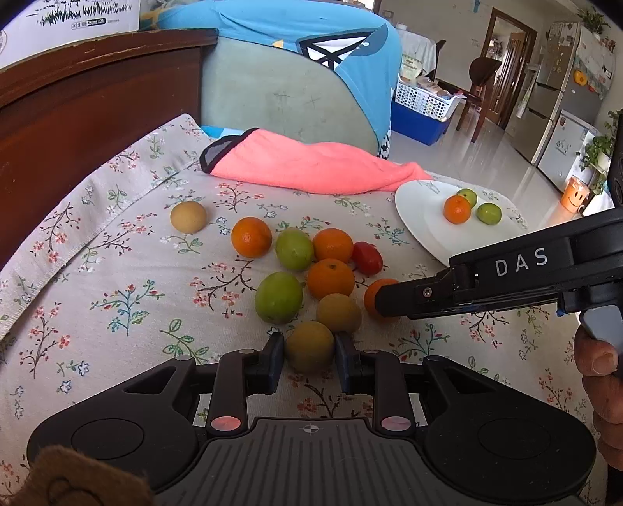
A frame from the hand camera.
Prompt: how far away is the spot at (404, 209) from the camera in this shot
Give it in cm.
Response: I'd estimate 28.5 cm.

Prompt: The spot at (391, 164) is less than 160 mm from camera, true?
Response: no

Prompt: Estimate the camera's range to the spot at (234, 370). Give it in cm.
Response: Approximately 8.7 cm.

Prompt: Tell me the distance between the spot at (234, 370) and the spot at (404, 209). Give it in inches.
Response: My estimate is 9.8 in.

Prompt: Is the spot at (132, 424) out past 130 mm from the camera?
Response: no

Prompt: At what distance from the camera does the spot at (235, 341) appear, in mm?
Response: It's 169 mm away.

